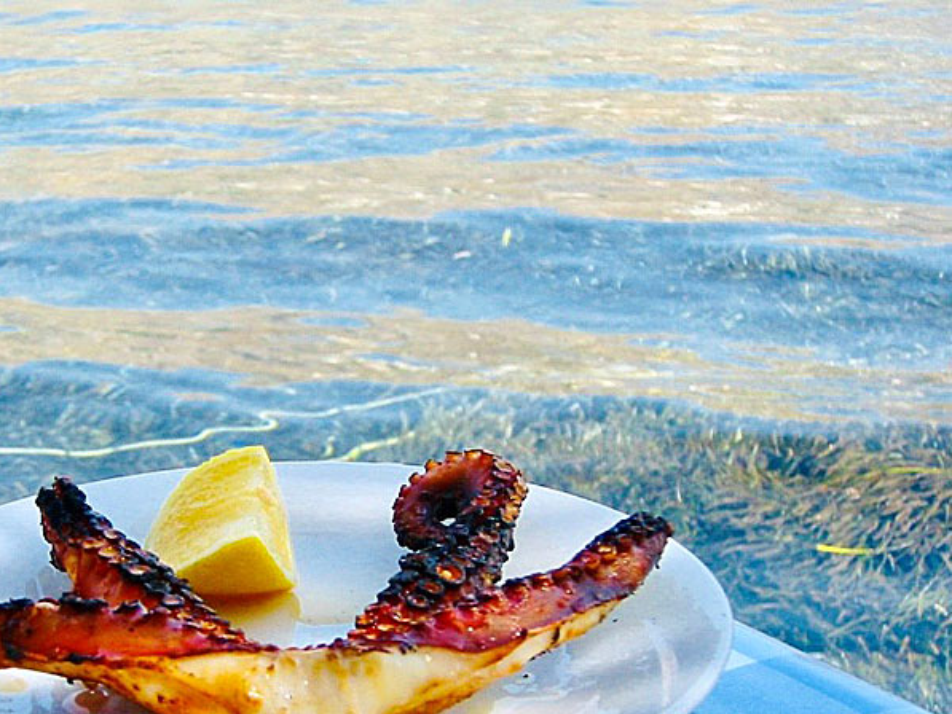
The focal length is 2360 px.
> What is the distance between the camera and the lemon wedge @ (227, 526), in m? Use a full sentence.
The lemon wedge @ (227, 526) is at a depth of 0.717 metres.
